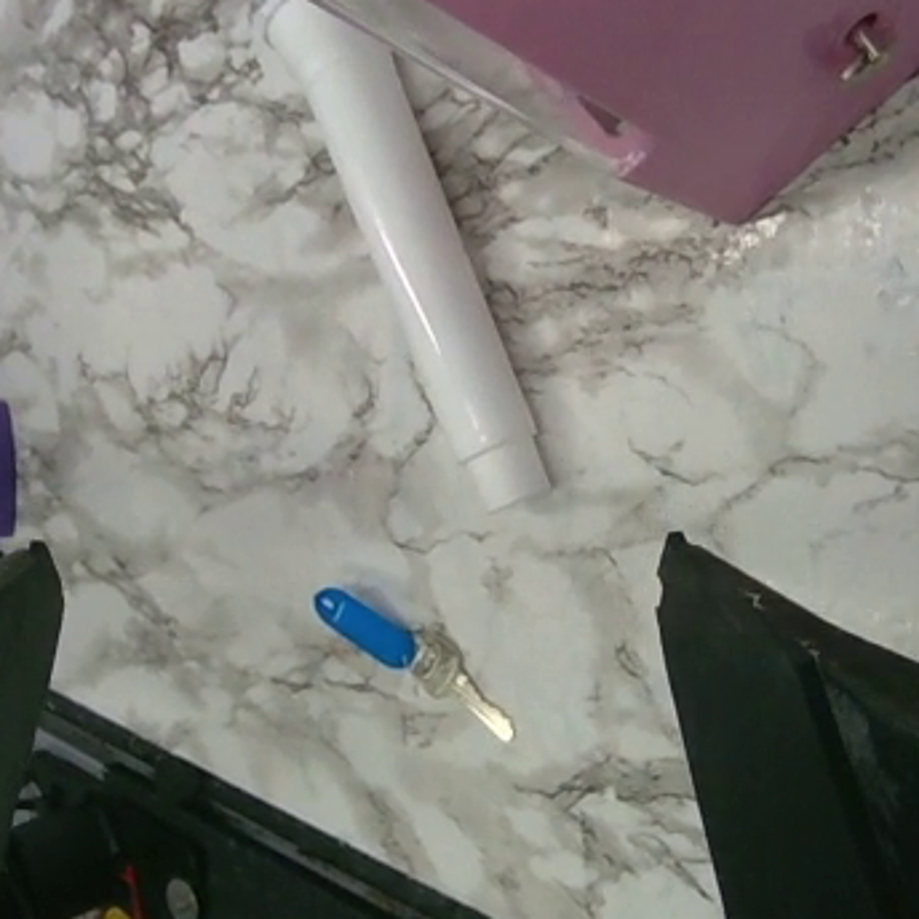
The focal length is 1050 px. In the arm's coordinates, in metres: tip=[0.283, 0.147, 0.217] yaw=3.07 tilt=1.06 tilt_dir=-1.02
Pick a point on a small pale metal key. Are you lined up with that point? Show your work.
Small pale metal key: pixel (426, 653)
Where the gripper would land, going straight down: (905, 449)
Offset right in the picture ≈ -0.189 m
Offset up in the picture ≈ -0.096 m
Picture right, in the arm's axes = (cos(yaw), sin(yaw)) = (cos(3.07), sin(3.07)) = (-0.997, 0.072)
Picture up, in the arm's axes = (-sin(yaw), cos(yaw)) = (-0.072, -0.997)
Move = offset right · picture right + offset up · picture up = -0.189 · (-0.997, 0.072) + (-0.096) · (-0.072, -0.997) = (0.195, 0.082) m
New position = tip + move = (0.283, 0.147) + (0.195, 0.082) = (0.478, 0.229) m
Distance to move = √(0.195² + 0.082²) = 0.212 m
Lined up (within 0.02 m)? 0.212 ≥ 0.02, so no
